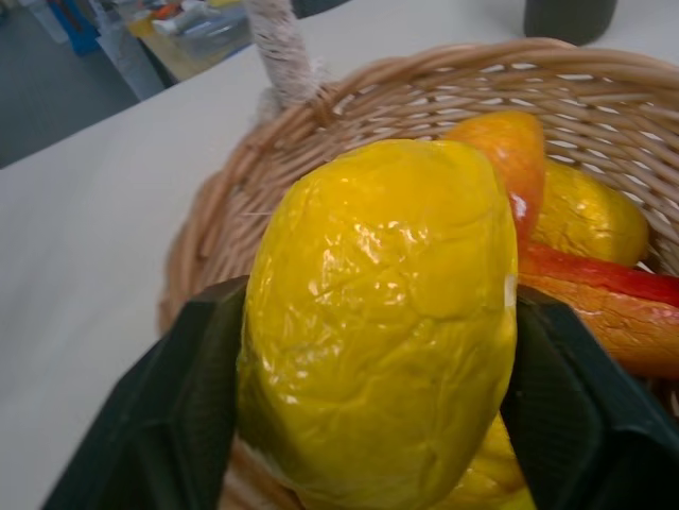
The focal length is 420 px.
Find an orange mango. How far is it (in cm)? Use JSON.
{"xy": [509, 158], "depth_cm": 16.0}
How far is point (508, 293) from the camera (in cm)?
7.4
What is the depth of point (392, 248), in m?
0.07
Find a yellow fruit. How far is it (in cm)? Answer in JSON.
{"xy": [382, 319], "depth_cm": 6.7}
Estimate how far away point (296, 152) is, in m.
0.19
